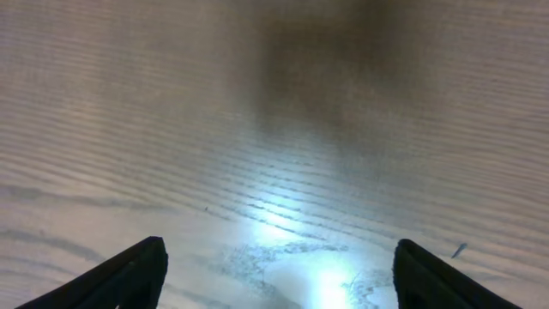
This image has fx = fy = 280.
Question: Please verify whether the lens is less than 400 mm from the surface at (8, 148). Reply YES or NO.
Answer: YES.

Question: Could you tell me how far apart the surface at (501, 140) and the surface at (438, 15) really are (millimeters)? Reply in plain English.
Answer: The real-world distance between the surface at (501, 140) and the surface at (438, 15) is approximately 90 mm.

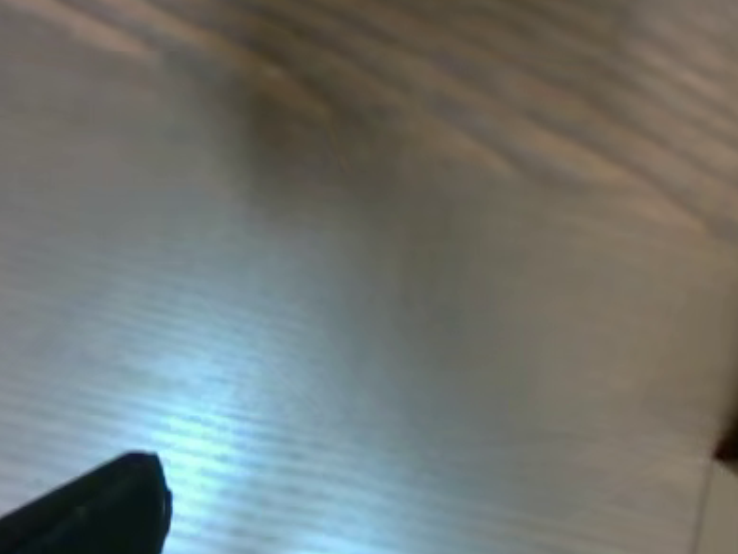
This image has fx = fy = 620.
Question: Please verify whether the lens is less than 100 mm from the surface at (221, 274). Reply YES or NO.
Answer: NO.

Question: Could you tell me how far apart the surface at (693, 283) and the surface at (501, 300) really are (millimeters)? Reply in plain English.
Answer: The real-world distance between the surface at (693, 283) and the surface at (501, 300) is approximately 87 mm.

